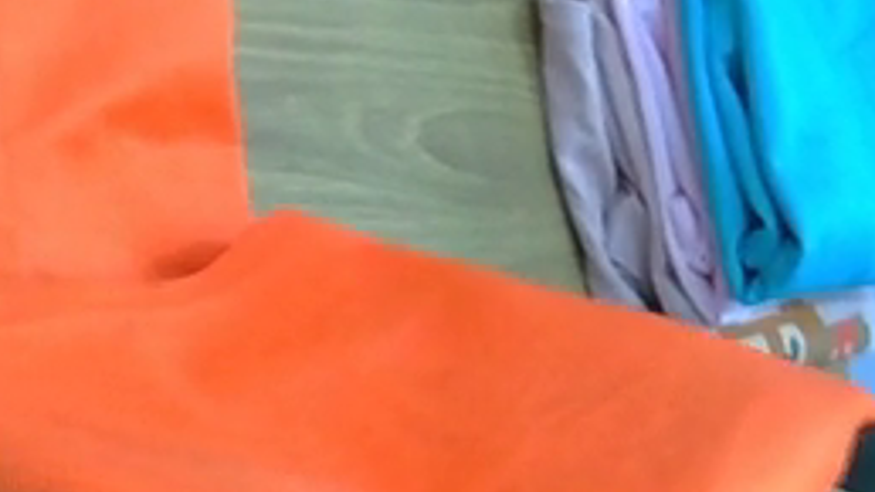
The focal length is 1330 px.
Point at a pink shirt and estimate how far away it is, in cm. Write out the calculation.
Position in the image: (615, 83)
Edge pixels: (549, 113), (683, 92)
Span in pixels = √((683 − 549)² + (113 − 92)²) = 136 px
Physical span ≈ 5.6 cm
Distance = focal length × physical span ÷ span in pixels = 1330 × 5.6 ÷ 136 = 54.8 cm
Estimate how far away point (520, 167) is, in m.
0.55
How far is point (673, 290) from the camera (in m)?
0.56
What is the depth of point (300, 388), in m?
0.32
